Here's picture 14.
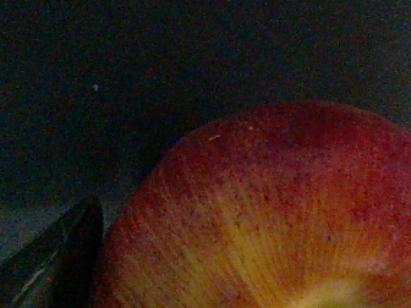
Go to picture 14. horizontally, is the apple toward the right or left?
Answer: Right.
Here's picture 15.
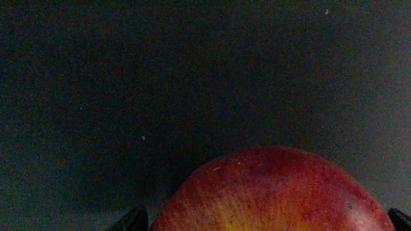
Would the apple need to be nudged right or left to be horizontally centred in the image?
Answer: Left.
